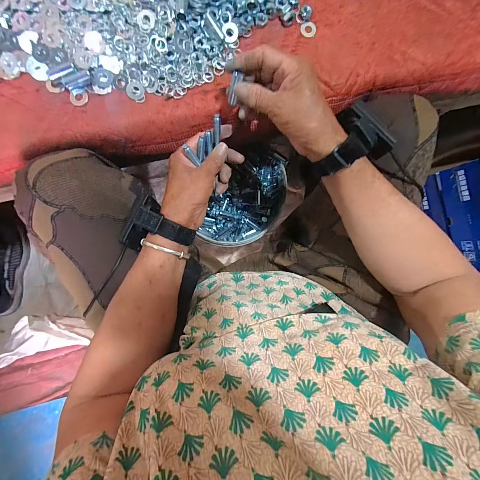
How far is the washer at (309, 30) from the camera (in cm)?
35.5
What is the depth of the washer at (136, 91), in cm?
32.9
